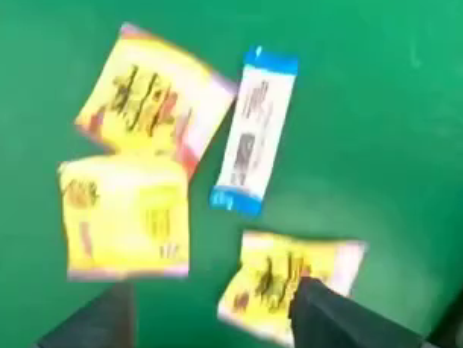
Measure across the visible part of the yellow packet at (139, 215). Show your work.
Physical size: about 7.8 cm
Endpoints: (64, 219), (186, 213)
Size in the image = sqrt((186 - 64)^2 + (219 - 213)^2) = 122 px
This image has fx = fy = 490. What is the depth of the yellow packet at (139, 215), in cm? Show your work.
Depth = focal length * physical size / size in the image = 490 * 7.8 / 122 = 31.3 cm
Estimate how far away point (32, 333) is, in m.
0.330
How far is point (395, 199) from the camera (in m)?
0.300
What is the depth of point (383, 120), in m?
0.294
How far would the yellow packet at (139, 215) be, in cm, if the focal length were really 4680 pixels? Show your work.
Depth = focal length * physical size / size in the image = 4680 * 7.8 / 122 = 299.2 cm
